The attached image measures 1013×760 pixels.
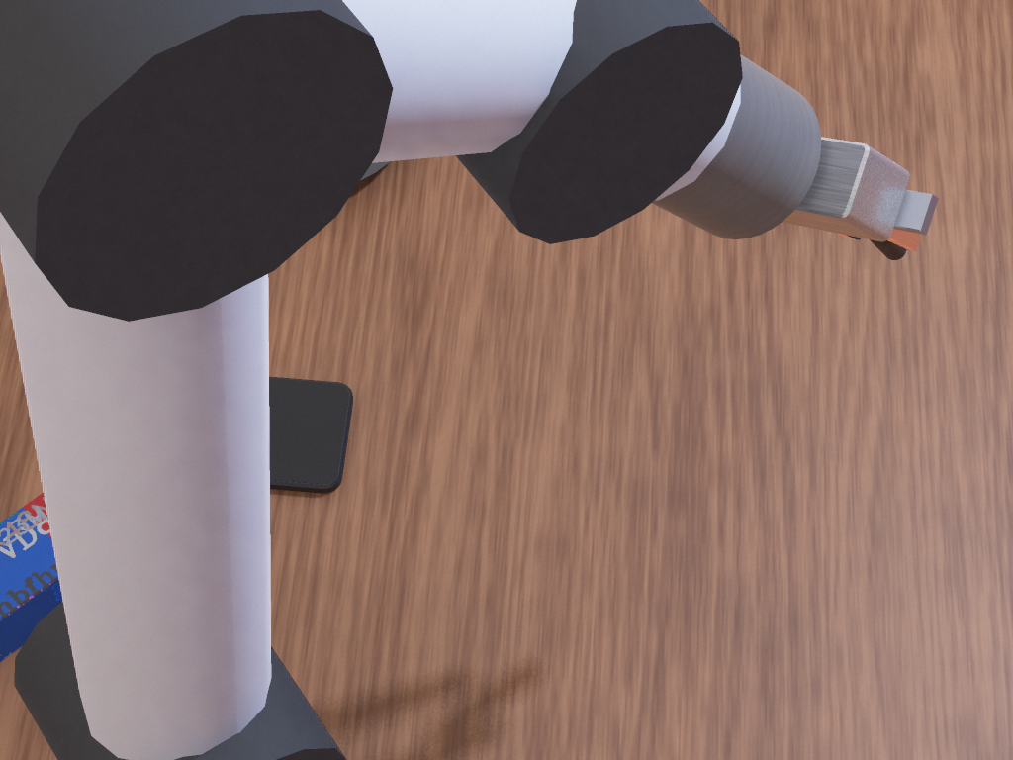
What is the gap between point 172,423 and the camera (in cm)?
56.5

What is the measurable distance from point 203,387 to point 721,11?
80.0 cm

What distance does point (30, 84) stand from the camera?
436 millimetres

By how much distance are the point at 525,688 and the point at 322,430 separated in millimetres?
187

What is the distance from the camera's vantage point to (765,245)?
3.883ft

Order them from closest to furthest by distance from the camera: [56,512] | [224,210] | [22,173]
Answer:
[22,173] → [224,210] → [56,512]

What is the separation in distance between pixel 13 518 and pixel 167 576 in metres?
0.416

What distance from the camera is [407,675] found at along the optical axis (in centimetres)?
102.3

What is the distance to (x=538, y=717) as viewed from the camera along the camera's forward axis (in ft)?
3.322

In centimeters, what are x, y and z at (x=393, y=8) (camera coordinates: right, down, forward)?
(-3.1, -10.0, 53.4)

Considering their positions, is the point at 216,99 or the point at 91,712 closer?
the point at 216,99

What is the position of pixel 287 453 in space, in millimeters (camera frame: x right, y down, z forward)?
(-120, 40, 1085)

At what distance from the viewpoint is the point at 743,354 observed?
114.0 centimetres

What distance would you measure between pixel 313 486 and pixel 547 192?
1.481ft

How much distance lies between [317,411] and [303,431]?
0.015 metres

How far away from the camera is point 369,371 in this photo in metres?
1.126

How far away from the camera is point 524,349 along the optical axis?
1.137 m

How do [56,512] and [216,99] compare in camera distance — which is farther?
[56,512]

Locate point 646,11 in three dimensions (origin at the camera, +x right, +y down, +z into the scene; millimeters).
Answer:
(44, -117, 628)

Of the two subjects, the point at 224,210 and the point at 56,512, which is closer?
the point at 224,210

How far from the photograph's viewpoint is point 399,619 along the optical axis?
3.414 ft

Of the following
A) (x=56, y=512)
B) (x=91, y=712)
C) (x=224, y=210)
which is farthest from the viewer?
(x=91, y=712)

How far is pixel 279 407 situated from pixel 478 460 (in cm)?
11.5
